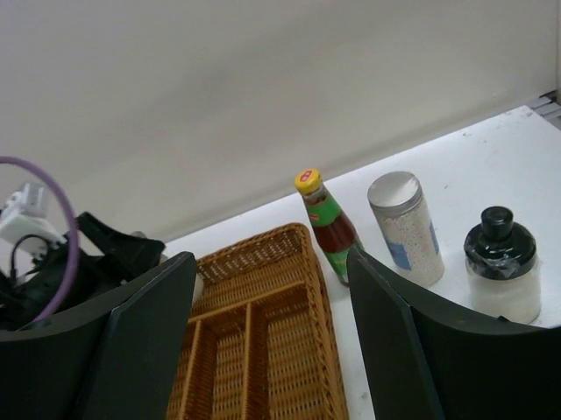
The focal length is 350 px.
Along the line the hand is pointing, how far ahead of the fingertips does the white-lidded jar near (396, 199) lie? approx. 6.4in
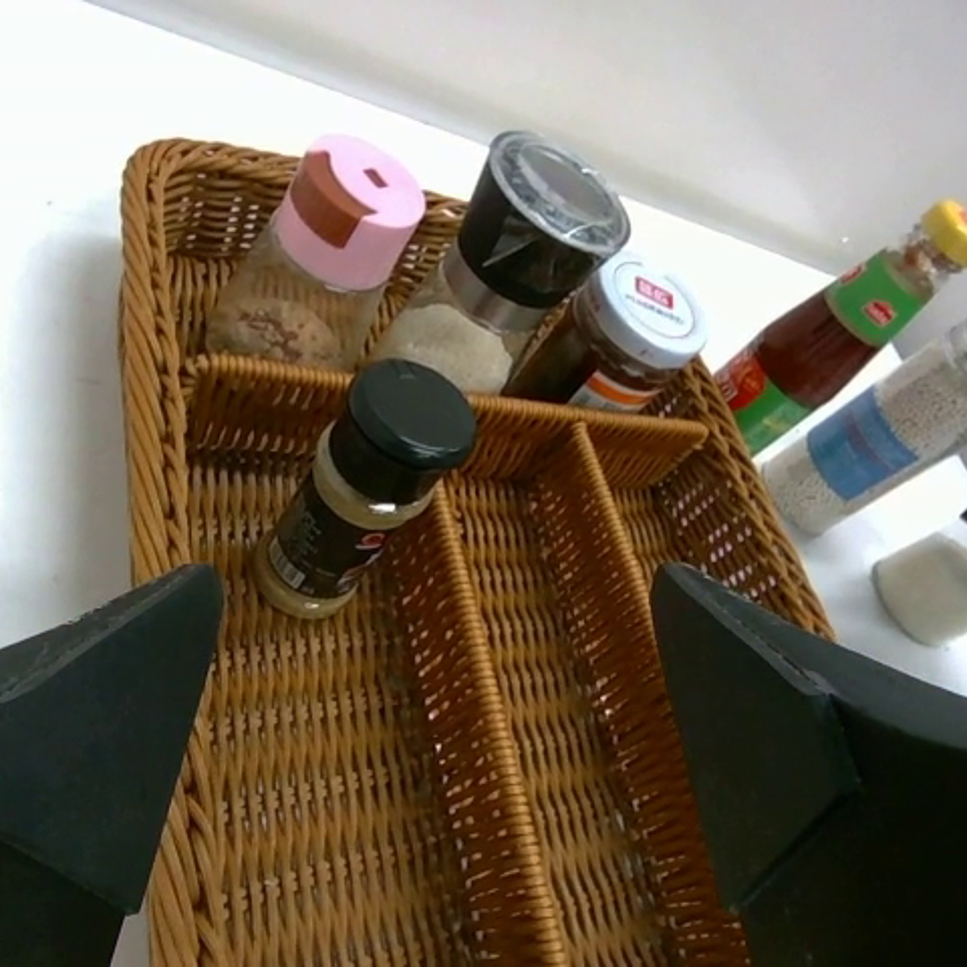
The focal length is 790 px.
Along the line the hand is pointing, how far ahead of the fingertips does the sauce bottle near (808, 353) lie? approx. 9.0in
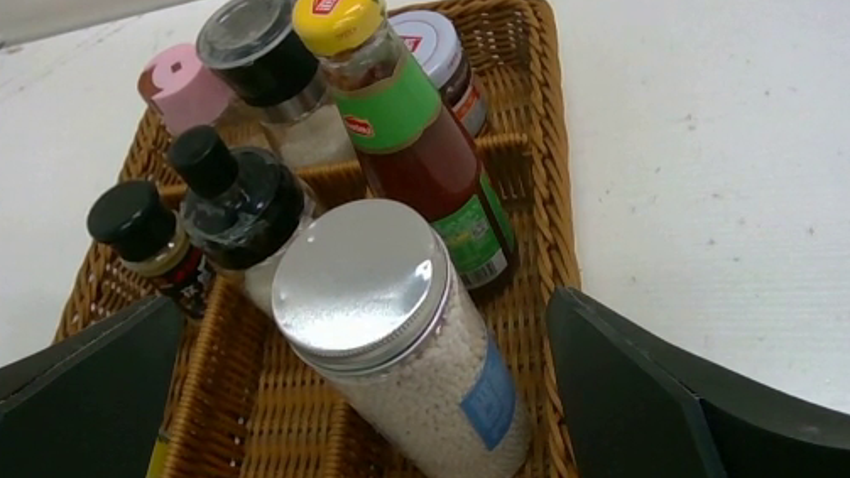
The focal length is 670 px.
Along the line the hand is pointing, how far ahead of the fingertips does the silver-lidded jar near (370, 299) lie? approx. 1.2in
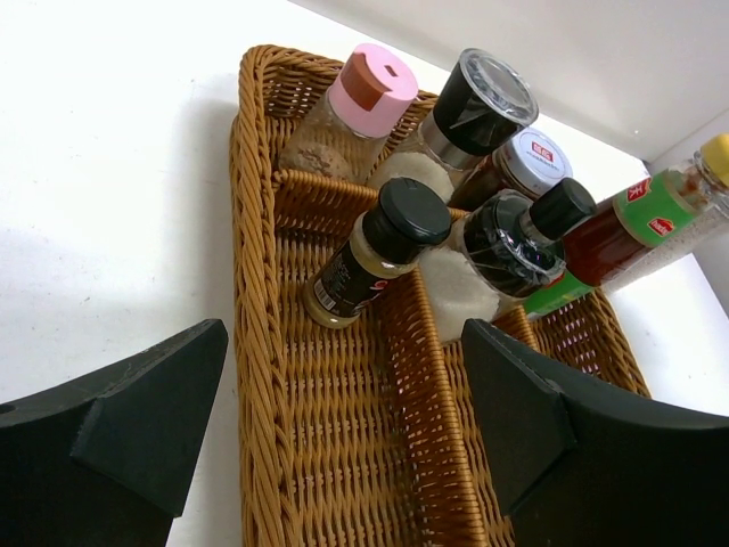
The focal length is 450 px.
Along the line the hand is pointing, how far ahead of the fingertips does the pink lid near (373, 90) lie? approx. 6.4in
